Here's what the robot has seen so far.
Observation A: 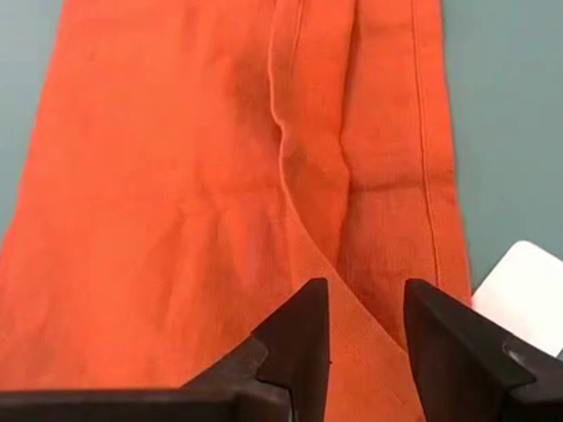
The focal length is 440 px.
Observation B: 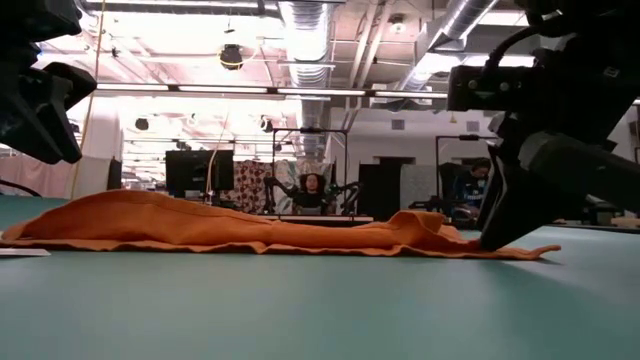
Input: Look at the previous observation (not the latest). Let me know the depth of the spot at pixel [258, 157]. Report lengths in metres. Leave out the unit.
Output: 0.214
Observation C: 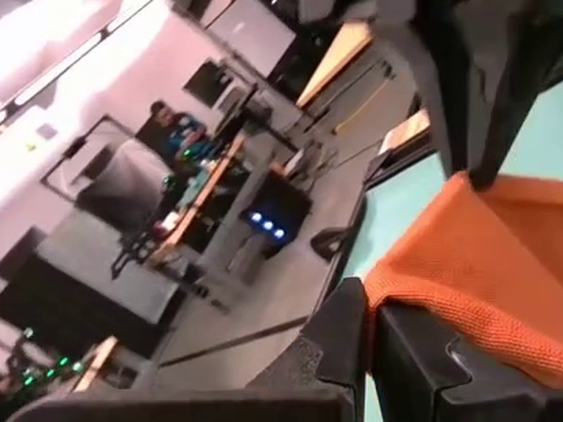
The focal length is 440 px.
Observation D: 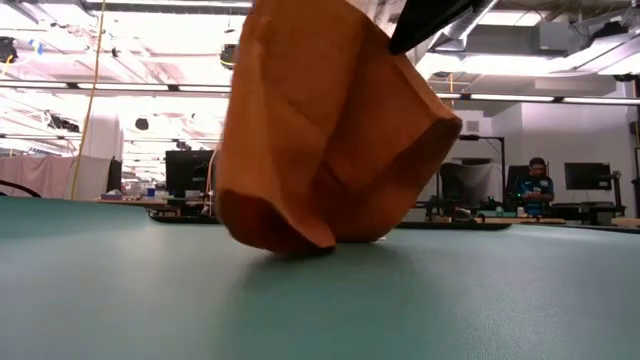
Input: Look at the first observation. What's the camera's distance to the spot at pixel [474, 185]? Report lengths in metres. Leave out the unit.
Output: 0.190
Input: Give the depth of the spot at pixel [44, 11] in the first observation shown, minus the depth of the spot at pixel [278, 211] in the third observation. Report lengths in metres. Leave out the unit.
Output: -3.320
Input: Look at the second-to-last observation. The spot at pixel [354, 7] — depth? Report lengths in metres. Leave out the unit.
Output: 0.211
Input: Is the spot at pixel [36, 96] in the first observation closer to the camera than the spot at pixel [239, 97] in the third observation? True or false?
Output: true
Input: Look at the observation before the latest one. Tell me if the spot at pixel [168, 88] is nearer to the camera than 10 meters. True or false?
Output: true
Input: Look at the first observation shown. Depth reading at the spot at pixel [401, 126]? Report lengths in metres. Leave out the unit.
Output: 0.204
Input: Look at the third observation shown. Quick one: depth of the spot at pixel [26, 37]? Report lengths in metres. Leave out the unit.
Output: 4.082
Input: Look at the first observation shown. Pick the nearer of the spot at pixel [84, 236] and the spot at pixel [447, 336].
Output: spot at pixel [447, 336]
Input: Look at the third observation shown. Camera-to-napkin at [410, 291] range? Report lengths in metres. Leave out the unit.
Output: 0.090
